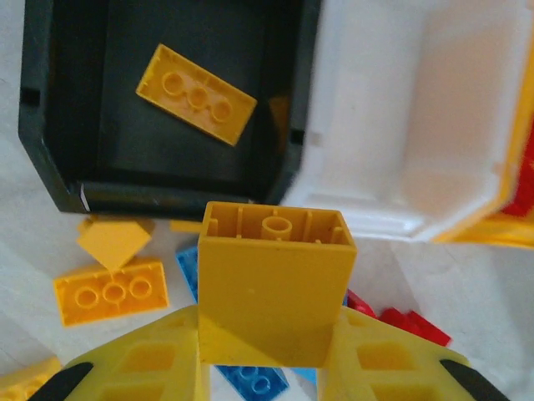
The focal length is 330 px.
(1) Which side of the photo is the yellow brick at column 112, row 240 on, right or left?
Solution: Left.
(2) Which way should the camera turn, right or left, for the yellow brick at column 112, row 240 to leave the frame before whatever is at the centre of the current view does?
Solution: Right.
